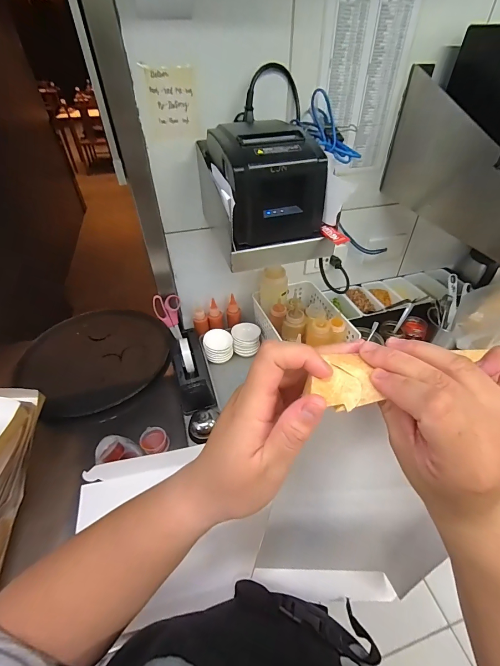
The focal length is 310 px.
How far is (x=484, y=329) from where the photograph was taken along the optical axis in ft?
2.23

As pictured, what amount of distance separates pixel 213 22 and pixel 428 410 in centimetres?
63.6

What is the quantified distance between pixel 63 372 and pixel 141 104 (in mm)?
638

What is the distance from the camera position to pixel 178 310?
762 millimetres

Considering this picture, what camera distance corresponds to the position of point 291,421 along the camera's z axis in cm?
17.6

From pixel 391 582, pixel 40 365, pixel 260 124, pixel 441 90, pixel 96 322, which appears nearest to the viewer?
pixel 391 582

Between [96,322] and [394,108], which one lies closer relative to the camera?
[394,108]

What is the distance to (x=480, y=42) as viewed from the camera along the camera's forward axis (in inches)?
21.47

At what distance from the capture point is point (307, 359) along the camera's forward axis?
0.605 ft

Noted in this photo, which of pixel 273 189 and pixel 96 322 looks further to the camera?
pixel 96 322

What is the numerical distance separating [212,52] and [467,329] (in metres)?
0.74

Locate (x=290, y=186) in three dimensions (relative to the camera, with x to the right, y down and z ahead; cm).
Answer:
(5.8, -21.4, 44.7)

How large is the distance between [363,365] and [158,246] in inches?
23.36

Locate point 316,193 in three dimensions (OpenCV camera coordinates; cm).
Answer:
(10.0, -21.1, 46.5)

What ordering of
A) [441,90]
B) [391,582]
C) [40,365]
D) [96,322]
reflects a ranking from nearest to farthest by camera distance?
[391,582] < [441,90] < [40,365] < [96,322]

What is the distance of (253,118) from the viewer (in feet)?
1.80

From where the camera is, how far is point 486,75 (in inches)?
21.80

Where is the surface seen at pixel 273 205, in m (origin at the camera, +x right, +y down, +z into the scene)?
(0.035, -0.189, 0.455)

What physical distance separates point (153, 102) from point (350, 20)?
1.202 feet

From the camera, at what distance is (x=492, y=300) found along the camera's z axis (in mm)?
755

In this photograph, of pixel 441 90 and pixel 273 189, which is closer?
pixel 273 189

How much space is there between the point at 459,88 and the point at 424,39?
0.366 feet

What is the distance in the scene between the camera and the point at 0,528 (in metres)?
0.52
